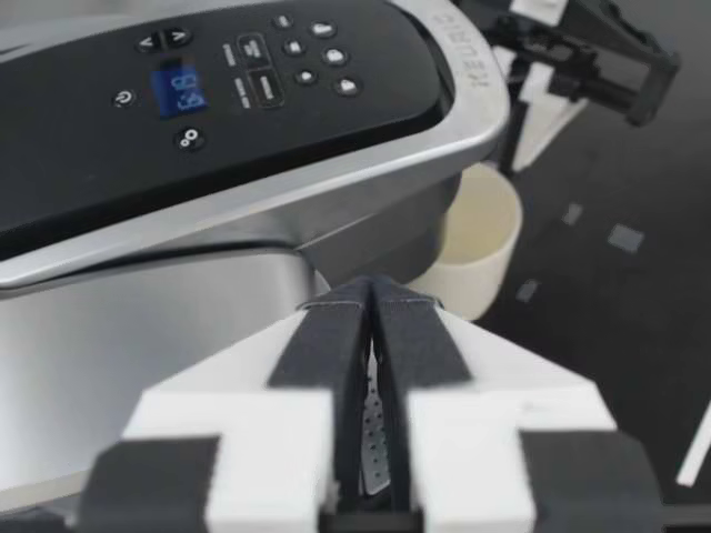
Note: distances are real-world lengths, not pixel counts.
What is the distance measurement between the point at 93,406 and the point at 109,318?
28 millimetres

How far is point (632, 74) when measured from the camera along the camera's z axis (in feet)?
2.04

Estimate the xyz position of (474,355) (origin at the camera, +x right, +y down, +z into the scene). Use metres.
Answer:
(0.011, 0.010, 0.079)

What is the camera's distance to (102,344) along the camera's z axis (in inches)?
8.60

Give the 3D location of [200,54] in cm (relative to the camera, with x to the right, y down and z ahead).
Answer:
(-6.6, -7.7, 26.2)

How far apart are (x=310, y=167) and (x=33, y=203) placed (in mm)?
90

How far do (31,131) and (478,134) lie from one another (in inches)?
6.16

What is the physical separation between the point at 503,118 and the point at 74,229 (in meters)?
0.15

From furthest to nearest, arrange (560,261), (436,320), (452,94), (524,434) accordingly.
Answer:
(560,261), (452,94), (436,320), (524,434)

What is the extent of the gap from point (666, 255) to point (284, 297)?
15.42 inches

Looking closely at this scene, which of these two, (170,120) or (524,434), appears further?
(170,120)

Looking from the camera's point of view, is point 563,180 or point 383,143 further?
point 563,180

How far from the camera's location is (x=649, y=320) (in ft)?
1.70

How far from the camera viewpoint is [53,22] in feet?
0.93

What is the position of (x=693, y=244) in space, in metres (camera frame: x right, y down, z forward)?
(0.242, -0.014, 0.543)

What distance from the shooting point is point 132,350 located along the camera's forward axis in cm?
22.0

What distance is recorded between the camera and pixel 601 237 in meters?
0.56

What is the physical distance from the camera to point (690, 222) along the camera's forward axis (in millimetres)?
552

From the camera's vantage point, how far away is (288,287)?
243mm

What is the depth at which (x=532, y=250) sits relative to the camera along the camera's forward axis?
55.6 cm

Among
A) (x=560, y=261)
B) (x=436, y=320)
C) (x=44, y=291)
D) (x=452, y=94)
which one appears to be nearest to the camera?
(x=436, y=320)

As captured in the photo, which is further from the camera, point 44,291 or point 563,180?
point 563,180

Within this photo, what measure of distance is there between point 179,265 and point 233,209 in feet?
0.08
